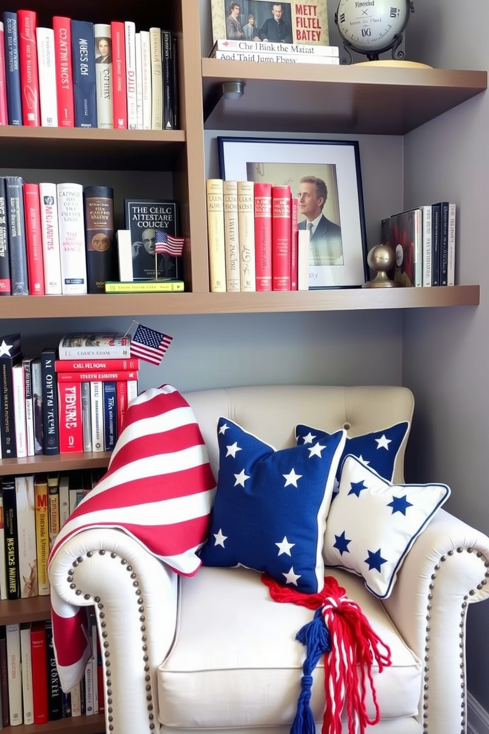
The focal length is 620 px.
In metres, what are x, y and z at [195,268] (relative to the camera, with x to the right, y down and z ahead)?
(-0.12, -0.24, 1.54)

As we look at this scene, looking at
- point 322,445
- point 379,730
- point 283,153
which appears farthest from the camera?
point 283,153

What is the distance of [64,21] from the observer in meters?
1.46

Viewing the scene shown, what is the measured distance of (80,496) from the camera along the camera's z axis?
66.6 inches

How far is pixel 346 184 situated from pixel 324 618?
4.21 feet

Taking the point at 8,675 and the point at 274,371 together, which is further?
the point at 274,371

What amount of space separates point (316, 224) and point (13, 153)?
34.7 inches

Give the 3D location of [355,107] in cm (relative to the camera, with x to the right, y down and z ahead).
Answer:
(31, -72, 174)

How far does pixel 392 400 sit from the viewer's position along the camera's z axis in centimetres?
180

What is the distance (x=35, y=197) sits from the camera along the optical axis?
59.7 inches

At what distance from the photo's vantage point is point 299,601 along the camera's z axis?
1418 millimetres

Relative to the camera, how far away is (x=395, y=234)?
6.10 feet

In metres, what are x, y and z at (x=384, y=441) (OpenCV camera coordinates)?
(0.38, 0.20, 1.71)

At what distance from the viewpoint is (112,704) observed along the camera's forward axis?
1.31 meters

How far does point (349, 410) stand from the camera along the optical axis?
1.84 meters

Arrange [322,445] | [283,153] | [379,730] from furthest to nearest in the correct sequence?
1. [283,153]
2. [322,445]
3. [379,730]

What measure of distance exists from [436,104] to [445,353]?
0.70 meters

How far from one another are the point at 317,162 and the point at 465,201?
48 centimetres

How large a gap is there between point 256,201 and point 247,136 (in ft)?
1.45

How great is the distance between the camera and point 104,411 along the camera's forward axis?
169 centimetres

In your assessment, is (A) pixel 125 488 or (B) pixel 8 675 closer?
(A) pixel 125 488

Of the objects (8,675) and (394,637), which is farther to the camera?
(8,675)

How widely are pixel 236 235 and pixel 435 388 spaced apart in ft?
2.63
